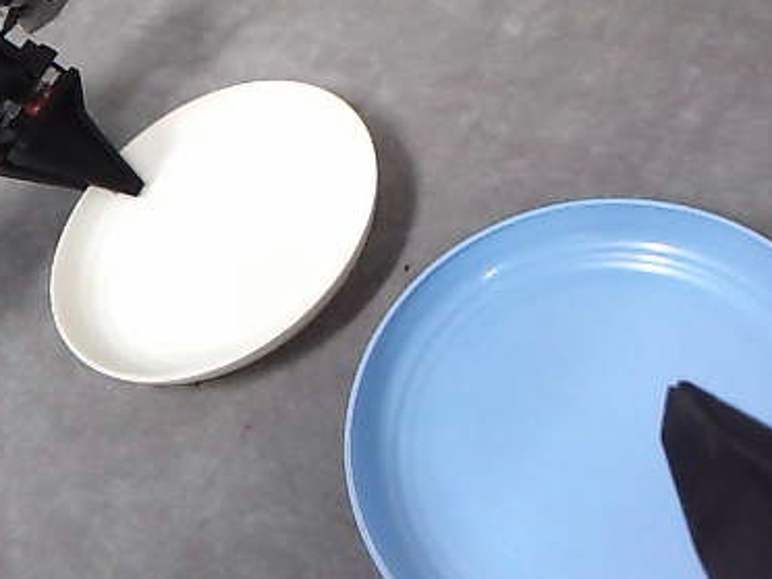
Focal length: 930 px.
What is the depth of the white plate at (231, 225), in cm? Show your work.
True size ≈ 19.4 cm
Edges: (87, 363), (347, 104)
Apparent size = √((347 - 87)² + (363 - 104)²) = 367 px
Distance = focal length × true size / apparent size = 930 × 19.4 / 367 = 49.2 cm
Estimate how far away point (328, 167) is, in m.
0.51
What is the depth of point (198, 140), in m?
0.57
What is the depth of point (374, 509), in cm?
37.9
